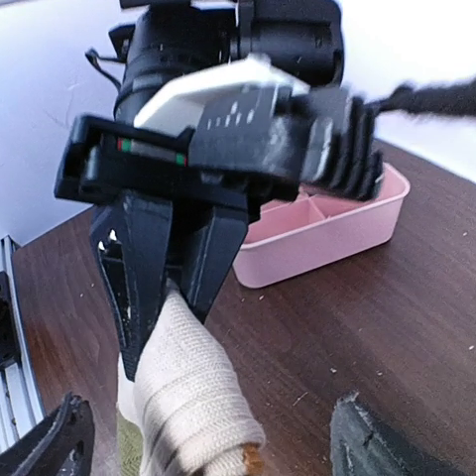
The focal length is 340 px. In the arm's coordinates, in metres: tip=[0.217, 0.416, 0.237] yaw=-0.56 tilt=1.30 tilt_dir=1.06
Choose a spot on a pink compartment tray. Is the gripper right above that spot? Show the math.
Pink compartment tray: at (297, 237)
Spot straight below the gripper: (210, 415)
Error right in the picture ≈ 0.068 m
Error up in the picture ≈ 0.225 m
Picture right, in the arm's axes = (cos(yaw), sin(yaw)) = (cos(-0.56), sin(-0.56)) = (0.847, -0.531)
Picture up, in the arm's axes = (-sin(yaw), cos(yaw)) = (0.531, 0.847)
Move = error right × picture right + error up × picture up = 0.068 × (0.847, -0.531) + 0.225 × (0.531, 0.847) = (0.177, 0.154) m
Target = tip + move = (0.217, 0.416) + (0.177, 0.154) = (0.394, 0.570) m
Distance to move = √(0.177² + 0.154²) = 0.235 m
Lined up (within 0.02 m)? 0.235 ≥ 0.02, so no
